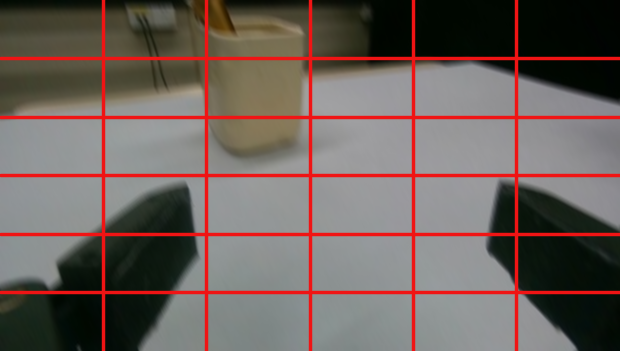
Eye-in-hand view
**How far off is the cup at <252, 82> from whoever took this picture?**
The camera is 26.8cm from the cup at <252, 82>.

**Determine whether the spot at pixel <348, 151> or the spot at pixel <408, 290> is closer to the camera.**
I'd say the spot at pixel <408, 290>.

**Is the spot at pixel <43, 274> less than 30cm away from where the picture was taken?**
yes

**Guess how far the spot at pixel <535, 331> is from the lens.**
About 16.9cm from the camera.

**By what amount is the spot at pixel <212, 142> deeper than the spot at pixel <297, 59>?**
Looks like 4.3cm.

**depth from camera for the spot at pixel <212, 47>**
Approximately 25.6cm.

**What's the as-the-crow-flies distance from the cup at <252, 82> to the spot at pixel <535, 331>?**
25.5cm or so.

